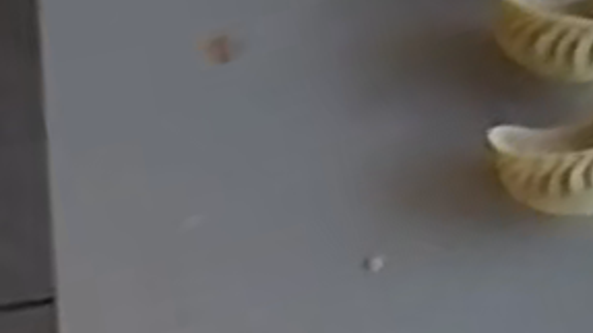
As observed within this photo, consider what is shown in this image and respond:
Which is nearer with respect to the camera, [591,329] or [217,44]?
[591,329]

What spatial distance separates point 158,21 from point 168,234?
0.355 feet

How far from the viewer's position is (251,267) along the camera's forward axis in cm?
58.3

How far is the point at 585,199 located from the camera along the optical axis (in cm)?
56.5

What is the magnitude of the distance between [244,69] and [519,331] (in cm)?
17.6

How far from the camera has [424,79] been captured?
2.035 ft

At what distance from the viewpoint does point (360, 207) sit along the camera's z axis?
0.595 meters

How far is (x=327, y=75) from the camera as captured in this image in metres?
0.625

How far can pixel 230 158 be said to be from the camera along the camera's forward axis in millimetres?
604

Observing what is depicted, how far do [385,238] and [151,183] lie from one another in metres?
0.105

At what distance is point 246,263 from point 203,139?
6.2cm

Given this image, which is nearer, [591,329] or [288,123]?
[591,329]

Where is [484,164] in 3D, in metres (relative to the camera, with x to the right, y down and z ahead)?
(0.083, -0.001, 0.594)

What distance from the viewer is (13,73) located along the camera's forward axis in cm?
170.1

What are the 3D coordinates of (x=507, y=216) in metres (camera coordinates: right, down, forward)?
(0.092, 0.022, 0.585)

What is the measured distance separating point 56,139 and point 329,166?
120mm

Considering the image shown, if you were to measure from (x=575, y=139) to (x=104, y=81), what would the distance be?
0.210m

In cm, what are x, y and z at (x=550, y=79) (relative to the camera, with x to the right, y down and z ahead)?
(11.4, -3.9, 60.1)

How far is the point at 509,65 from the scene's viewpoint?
0.612m

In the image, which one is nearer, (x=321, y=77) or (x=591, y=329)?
(x=591, y=329)

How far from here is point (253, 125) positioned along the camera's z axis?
0.612 m
